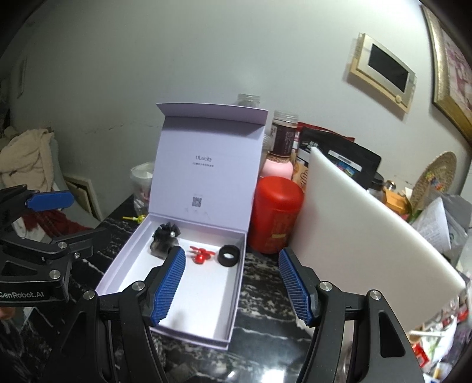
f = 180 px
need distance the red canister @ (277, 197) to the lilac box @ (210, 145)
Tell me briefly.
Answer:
0.169 m or so.
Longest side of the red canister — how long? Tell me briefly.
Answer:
Probably 0.166 m.
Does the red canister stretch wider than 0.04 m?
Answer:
yes
